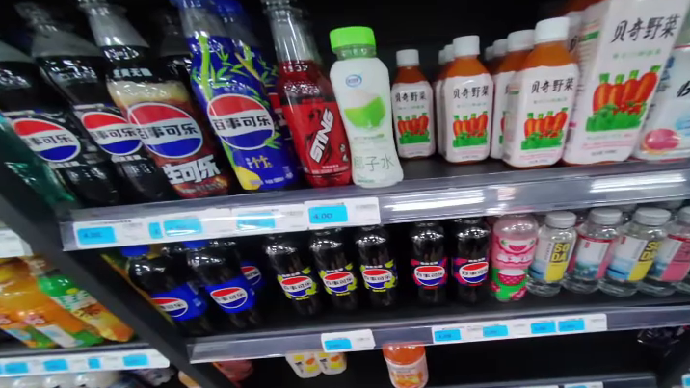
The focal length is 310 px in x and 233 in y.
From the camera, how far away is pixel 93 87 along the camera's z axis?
1.201 feet

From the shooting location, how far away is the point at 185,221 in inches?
14.59

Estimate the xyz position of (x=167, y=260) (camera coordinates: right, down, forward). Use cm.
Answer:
(-25.9, 13.3, 49.0)

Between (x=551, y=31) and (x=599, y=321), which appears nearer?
(x=551, y=31)

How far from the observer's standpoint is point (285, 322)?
20.19 inches

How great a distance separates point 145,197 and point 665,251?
71.0cm

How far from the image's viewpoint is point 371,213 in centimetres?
33.2

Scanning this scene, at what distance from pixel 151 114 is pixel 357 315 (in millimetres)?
448

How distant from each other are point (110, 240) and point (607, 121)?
566 mm

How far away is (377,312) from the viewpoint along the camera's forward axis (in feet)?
1.63

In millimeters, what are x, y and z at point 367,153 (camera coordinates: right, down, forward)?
(26, -56, 346)

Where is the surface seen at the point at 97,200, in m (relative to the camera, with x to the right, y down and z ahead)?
(-0.283, 0.016, 0.418)

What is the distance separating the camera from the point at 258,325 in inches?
20.33

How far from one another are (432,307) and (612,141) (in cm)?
40.1

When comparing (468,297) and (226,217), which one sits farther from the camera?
(468,297)

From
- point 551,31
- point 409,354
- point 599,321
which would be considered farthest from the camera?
point 409,354

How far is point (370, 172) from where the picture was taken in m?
0.35

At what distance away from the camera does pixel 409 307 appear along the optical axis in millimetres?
481

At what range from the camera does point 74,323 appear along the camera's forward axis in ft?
1.74

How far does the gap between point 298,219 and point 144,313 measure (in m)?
0.34

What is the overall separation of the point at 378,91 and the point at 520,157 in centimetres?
18.7

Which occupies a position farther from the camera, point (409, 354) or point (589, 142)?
point (409, 354)

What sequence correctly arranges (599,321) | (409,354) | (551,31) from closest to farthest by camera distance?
1. (551,31)
2. (599,321)
3. (409,354)
